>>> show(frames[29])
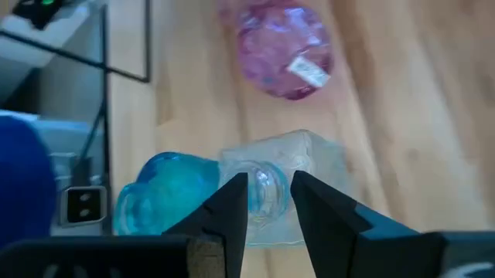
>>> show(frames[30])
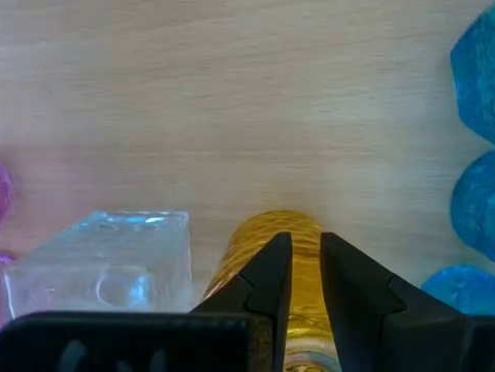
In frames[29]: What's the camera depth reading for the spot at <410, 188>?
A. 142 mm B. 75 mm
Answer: A
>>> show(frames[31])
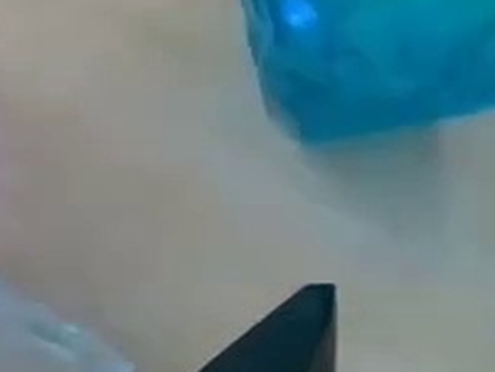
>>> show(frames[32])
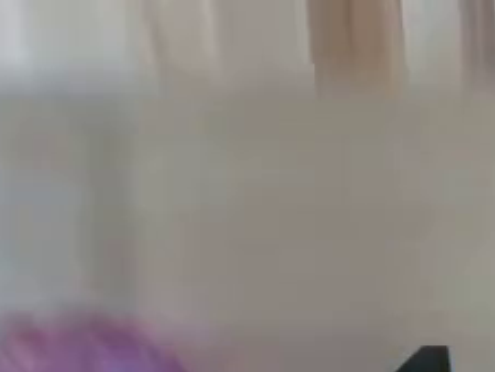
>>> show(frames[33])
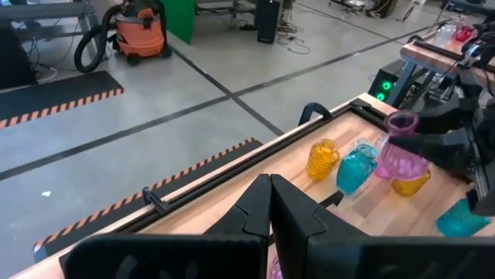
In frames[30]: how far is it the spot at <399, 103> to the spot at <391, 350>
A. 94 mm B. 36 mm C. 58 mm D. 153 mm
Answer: D
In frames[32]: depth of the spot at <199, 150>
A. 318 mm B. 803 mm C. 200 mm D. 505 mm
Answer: C
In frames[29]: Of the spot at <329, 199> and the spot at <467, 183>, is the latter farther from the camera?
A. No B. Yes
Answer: B
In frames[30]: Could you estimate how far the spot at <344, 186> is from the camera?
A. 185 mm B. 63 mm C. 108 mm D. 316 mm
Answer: A
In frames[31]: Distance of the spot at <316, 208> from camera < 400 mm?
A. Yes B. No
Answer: A
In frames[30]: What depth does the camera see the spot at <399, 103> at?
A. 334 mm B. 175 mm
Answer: B
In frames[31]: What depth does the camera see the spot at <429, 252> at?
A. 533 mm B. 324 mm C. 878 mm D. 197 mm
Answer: D
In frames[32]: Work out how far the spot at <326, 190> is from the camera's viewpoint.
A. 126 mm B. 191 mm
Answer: B
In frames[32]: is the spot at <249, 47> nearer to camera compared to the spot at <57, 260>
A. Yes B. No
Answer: B
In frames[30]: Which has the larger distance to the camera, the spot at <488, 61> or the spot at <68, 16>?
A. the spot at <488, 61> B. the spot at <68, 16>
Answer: B
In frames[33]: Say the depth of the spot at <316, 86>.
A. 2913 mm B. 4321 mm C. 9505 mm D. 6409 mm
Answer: A
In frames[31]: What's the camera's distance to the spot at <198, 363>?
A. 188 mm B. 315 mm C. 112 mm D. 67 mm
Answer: A
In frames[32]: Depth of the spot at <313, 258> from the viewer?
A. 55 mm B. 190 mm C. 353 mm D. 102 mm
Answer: B
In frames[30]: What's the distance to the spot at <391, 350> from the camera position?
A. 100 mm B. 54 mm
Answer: B
